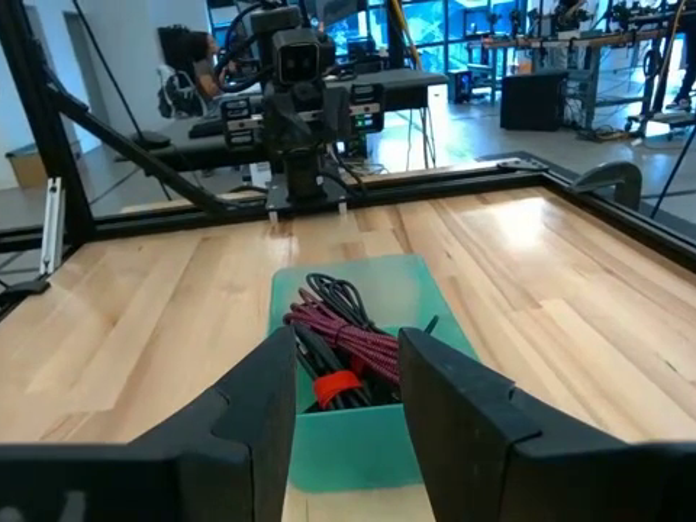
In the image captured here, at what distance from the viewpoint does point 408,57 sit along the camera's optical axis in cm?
134.2

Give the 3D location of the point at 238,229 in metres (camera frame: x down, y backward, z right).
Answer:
(-0.047, -0.697, -0.166)

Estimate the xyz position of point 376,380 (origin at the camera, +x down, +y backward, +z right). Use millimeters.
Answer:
(71, -281, 16)

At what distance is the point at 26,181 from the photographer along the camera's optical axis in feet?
14.907

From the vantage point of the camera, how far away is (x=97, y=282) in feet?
1.878

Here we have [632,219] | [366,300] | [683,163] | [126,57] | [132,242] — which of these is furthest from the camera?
[126,57]

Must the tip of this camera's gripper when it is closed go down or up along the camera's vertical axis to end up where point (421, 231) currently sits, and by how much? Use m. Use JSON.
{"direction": "up", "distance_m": 0.058}

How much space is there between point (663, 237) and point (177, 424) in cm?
56.7

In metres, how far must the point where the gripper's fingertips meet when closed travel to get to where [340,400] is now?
0.166

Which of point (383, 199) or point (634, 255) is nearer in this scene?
point (634, 255)

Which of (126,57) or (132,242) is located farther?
(126,57)

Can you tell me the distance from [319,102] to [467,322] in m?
0.283

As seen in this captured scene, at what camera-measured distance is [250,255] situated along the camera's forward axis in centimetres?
60.0

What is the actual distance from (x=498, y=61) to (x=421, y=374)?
5.708 meters

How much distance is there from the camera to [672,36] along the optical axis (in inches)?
146.22

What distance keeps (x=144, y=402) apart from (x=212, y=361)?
0.065 metres

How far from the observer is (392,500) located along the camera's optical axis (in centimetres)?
26.5

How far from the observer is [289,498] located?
267 millimetres

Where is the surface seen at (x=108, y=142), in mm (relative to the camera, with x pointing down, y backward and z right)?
(-178, -674, -361)

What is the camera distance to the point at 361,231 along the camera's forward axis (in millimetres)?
642

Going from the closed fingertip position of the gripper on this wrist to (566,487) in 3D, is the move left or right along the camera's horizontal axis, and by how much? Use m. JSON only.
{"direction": "right", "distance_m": 0.022}

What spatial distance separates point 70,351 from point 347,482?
31.4 centimetres

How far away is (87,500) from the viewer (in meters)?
0.033

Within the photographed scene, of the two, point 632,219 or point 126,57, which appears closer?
point 632,219

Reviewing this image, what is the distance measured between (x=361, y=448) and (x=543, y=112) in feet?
15.634

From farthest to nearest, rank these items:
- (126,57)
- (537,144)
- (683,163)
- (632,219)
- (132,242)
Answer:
(126,57), (537,144), (683,163), (132,242), (632,219)

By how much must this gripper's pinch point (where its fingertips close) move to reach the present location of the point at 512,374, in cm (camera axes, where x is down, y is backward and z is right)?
(6.5, -24.7, 11.9)
